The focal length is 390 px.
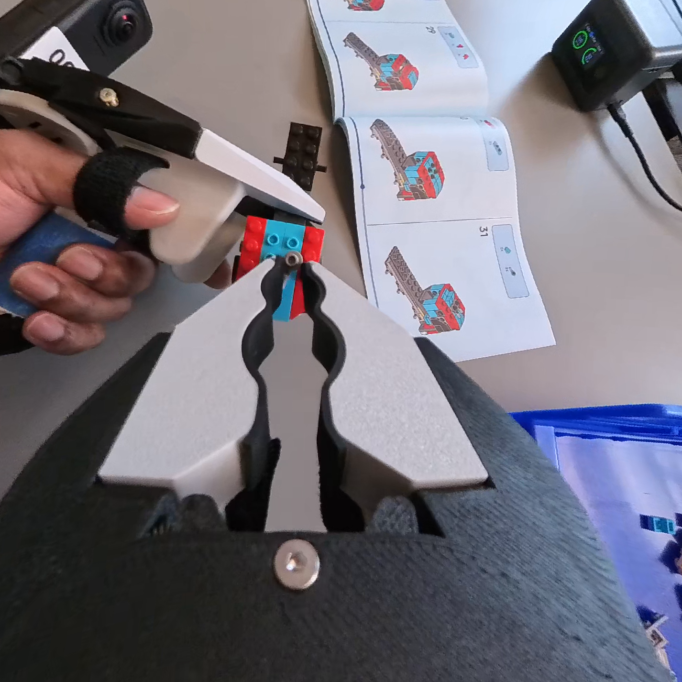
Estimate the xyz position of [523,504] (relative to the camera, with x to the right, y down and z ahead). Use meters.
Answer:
(0.028, 0.026, 0.069)

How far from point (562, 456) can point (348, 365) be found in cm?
24.1

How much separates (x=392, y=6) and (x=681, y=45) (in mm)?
221

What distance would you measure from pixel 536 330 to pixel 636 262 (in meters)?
0.114

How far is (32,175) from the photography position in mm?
134

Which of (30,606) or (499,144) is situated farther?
(499,144)

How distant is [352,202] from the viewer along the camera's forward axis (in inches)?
10.67

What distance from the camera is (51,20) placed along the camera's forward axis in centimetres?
15.3

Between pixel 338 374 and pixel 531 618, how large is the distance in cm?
4.9

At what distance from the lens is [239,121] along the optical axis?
0.843 ft

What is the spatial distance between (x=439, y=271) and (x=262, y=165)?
0.521 feet

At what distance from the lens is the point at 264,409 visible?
0.256 feet

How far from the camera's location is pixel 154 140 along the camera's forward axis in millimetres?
144

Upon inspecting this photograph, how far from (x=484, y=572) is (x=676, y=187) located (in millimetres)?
434

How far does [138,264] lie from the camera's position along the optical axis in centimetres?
17.2

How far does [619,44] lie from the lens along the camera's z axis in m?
0.302

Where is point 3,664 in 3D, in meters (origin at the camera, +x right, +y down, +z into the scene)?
(-0.037, 0.035, 0.042)

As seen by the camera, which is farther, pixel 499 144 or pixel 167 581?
pixel 499 144

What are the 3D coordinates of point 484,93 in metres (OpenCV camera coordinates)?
(0.111, -0.198, 0.300)

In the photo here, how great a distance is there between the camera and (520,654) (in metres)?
0.050
